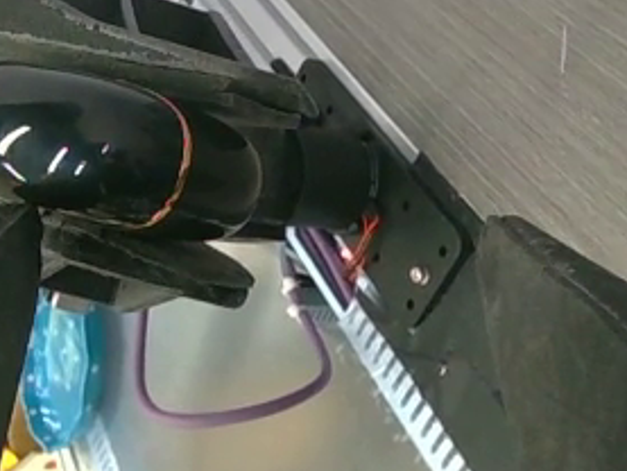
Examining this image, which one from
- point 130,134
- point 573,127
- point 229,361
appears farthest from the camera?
point 229,361

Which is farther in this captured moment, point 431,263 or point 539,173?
point 431,263

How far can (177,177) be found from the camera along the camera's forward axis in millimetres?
135

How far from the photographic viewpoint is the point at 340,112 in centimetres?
57.4

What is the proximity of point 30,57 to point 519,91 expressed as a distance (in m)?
0.341

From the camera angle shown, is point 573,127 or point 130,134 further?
point 573,127

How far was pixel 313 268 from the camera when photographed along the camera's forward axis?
1.987ft

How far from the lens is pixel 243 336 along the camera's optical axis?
2.224 feet

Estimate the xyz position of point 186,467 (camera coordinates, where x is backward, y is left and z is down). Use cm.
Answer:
(-74.1, 10.4, 18.7)

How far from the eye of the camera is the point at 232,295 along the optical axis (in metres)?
0.156

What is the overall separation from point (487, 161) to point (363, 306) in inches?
5.17

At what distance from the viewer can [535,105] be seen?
1.484 ft

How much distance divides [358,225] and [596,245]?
16.0 centimetres

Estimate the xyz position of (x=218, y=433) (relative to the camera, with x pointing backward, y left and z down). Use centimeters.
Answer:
(-70.2, 7.4, 15.1)

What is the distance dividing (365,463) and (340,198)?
0.164 metres

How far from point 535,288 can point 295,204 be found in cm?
38.1

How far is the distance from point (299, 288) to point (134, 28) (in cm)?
42.2

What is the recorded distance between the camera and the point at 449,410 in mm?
496

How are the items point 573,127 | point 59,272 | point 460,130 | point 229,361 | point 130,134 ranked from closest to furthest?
point 130,134 < point 59,272 < point 573,127 < point 460,130 < point 229,361

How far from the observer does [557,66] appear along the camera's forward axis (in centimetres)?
44.2

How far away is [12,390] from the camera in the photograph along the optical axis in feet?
0.454

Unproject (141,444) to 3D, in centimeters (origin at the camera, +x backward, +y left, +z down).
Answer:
(-81.5, 15.5, 18.6)
